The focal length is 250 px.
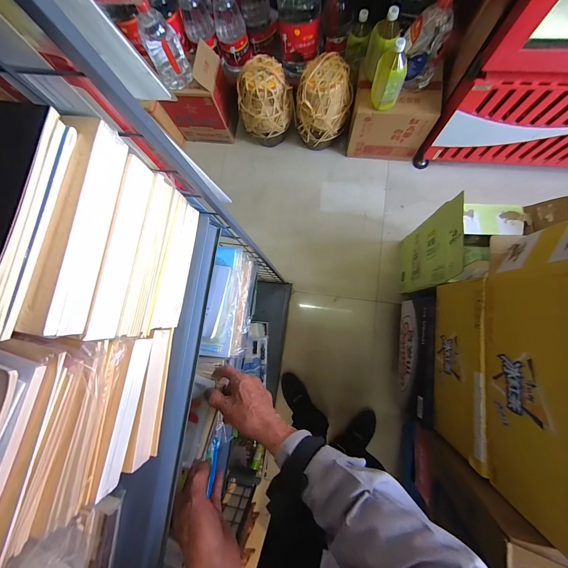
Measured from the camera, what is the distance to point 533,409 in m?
0.399

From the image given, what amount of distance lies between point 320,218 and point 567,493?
99.4cm

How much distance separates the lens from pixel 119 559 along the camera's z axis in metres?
0.286

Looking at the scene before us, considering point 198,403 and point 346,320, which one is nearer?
point 198,403

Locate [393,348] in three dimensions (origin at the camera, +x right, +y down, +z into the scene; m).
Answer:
(0.443, 0.263, 1.028)

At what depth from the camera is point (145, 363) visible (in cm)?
26.7

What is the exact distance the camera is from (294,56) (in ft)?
3.174

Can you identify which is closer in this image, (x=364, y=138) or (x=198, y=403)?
(x=198, y=403)

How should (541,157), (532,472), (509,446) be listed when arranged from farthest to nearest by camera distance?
(541,157) → (509,446) → (532,472)

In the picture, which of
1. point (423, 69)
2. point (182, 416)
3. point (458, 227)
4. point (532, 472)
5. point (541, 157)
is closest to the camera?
point (182, 416)

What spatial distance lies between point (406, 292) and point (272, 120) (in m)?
0.870

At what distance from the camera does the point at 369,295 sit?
1.080 metres

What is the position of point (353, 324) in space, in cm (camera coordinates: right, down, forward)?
(29.5, 17.1, 108.4)

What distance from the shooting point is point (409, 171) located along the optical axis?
3.757 ft

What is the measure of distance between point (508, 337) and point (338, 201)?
2.801 feet

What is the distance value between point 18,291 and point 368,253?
109.4cm

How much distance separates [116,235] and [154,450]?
25.0 cm

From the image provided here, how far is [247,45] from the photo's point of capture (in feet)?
3.287

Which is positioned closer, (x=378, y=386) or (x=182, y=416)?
(x=182, y=416)

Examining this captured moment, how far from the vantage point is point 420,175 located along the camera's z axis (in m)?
1.134

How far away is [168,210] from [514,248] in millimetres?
615

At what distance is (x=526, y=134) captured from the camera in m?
0.895

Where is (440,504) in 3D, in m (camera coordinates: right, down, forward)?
(0.380, 0.536, 0.617)
